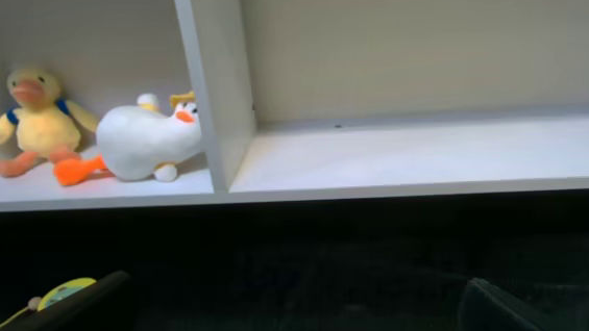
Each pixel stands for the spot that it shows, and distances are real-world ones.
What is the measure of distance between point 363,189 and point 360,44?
21.2 centimetres

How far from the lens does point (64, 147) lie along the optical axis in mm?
422

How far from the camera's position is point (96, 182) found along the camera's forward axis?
14.12 inches

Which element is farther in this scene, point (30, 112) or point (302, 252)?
point (30, 112)

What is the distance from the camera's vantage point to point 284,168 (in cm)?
35.5

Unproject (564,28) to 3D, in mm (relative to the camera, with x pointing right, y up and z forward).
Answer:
(325, 165, 409)

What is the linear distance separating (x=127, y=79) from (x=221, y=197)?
0.243 metres

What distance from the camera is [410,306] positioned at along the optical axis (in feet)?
0.947

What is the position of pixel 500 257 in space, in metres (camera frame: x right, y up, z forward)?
(0.204, -0.091, 0.331)

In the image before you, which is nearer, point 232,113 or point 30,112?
point 232,113

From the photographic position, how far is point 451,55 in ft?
1.405

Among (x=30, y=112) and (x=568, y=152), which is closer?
(x=568, y=152)

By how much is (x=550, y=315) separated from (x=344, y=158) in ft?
0.729

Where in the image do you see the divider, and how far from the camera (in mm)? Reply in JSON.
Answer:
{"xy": [212, 84], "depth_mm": 300}

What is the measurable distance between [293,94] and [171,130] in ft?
0.604

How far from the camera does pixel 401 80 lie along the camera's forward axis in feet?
1.457

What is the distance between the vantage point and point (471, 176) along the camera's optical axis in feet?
1.002

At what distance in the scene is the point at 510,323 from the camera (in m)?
0.075

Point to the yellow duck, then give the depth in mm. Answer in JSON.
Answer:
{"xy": [32, 122], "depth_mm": 408}
